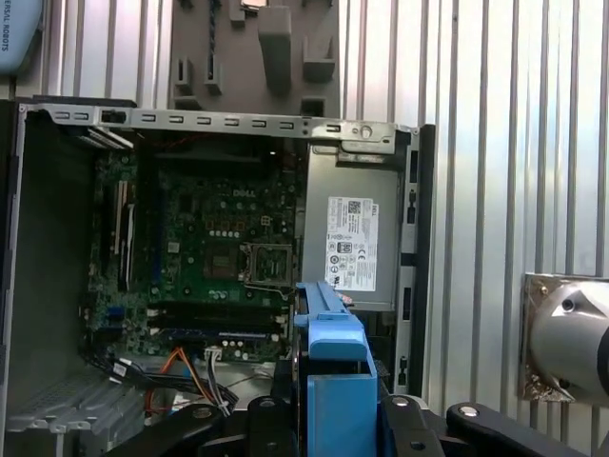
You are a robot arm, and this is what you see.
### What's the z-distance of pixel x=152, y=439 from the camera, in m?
0.096

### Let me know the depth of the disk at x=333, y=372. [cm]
12.0

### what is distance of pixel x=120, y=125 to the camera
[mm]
299

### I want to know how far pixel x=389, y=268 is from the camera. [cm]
31.5

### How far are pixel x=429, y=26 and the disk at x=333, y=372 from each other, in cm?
50.7

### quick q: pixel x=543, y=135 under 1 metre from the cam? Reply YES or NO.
YES

